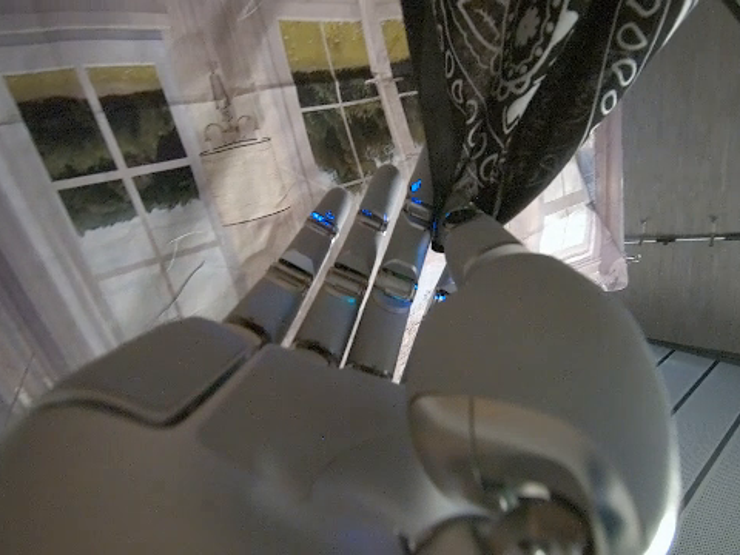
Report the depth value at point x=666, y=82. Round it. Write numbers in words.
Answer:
One hundred fifty-three centimetres
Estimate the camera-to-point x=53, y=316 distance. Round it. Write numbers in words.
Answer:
Fifty-four centimetres
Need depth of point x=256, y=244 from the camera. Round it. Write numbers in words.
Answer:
Sixty-one centimetres
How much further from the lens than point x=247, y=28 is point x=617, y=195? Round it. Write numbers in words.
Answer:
Forty-eight centimetres
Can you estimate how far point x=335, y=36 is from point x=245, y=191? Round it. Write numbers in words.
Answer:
Thirty centimetres
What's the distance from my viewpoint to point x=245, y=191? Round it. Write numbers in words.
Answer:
Sixty centimetres
